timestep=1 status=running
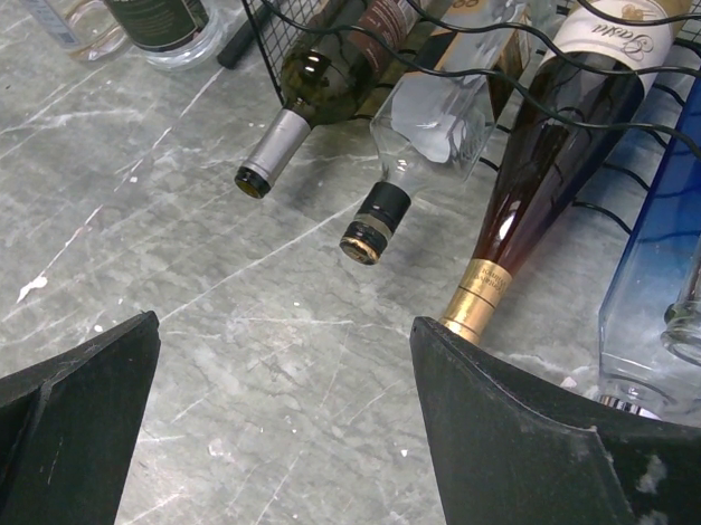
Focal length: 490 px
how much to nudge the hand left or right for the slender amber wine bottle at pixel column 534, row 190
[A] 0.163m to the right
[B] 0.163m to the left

A

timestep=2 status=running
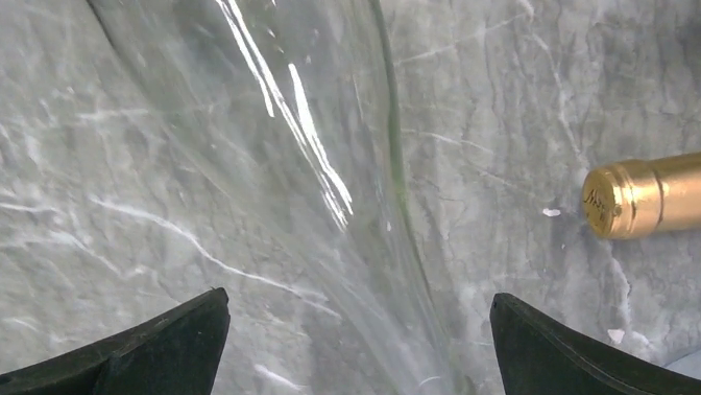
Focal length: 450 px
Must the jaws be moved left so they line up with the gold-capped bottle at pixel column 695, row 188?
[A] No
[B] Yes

A

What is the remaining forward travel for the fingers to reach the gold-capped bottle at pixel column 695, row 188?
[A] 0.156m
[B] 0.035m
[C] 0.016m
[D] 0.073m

B

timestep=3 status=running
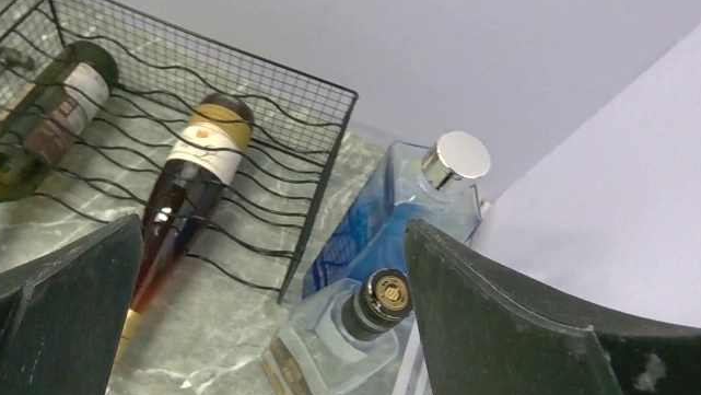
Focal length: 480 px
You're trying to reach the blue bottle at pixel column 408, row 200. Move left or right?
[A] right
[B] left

A

